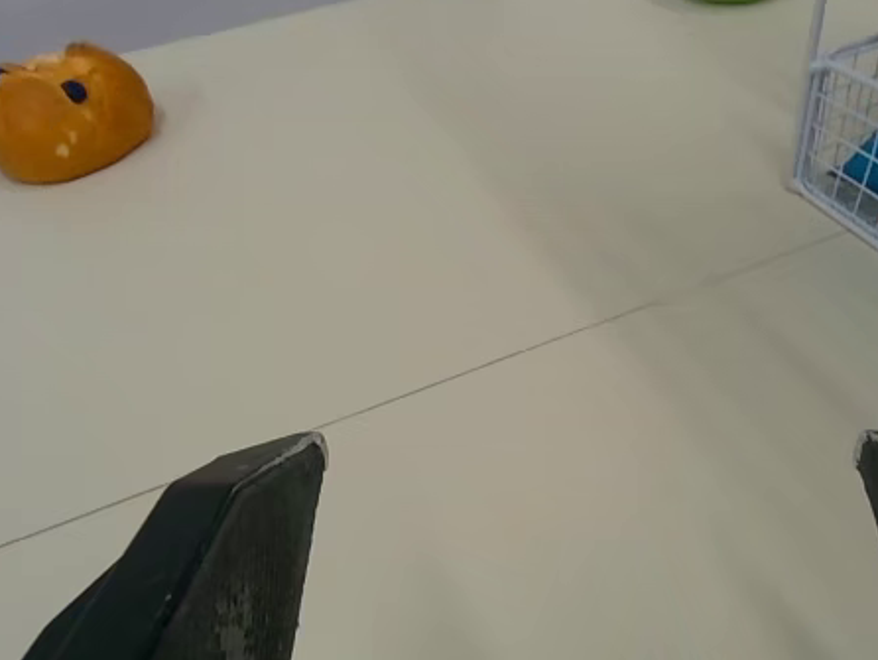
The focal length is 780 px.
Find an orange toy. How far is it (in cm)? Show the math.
Pixel: (56, 117)
Opposite edges: (44, 56), (79, 175)
Size in pixels = √((79 − 44)² + (175 − 56)²) = 124 px
Real size ≈ 6.4 cm
Depth = focal length × real size / size in pixels = 780 × 6.4 / 124 = 40.3 cm
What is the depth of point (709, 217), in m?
0.326
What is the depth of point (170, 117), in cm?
43.5
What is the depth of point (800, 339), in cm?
27.0
